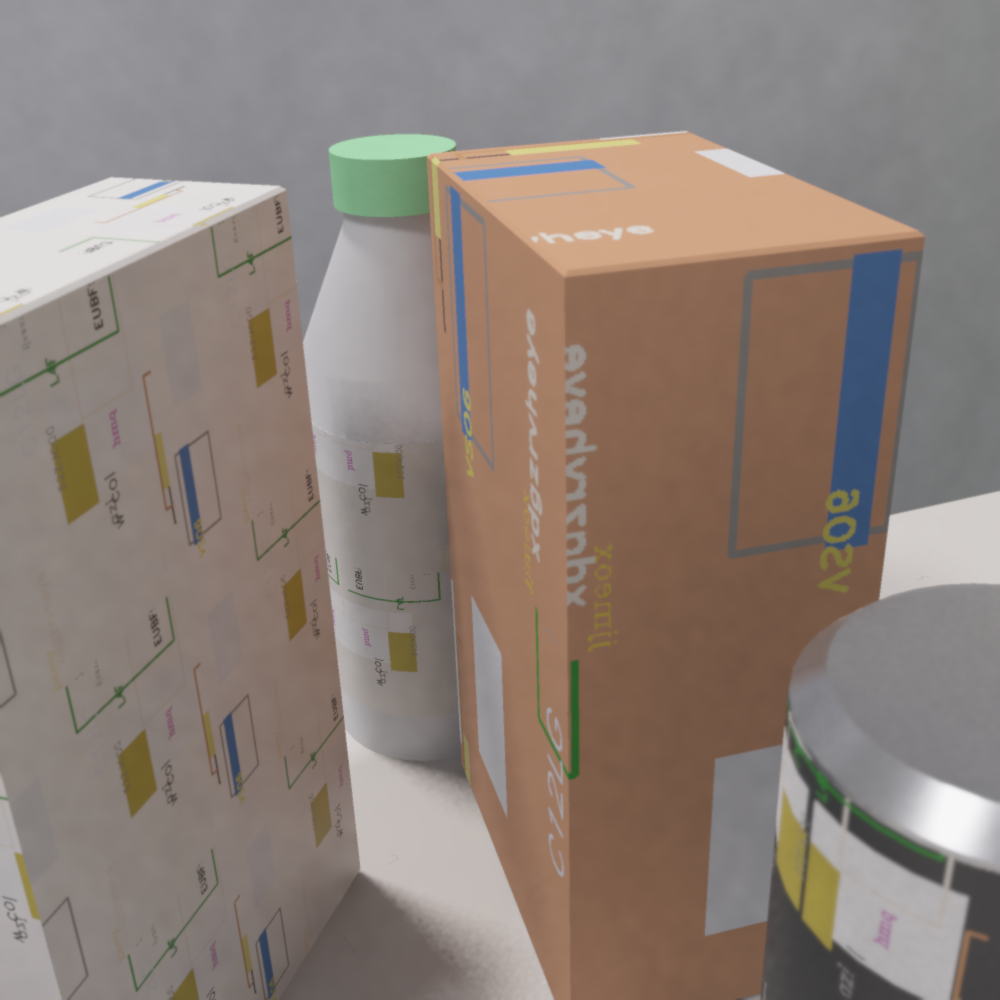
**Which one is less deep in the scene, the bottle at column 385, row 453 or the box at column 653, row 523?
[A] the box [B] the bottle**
A

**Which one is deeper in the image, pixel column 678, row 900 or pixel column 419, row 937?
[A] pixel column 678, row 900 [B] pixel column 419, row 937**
B

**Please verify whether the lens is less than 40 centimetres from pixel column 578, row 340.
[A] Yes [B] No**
A

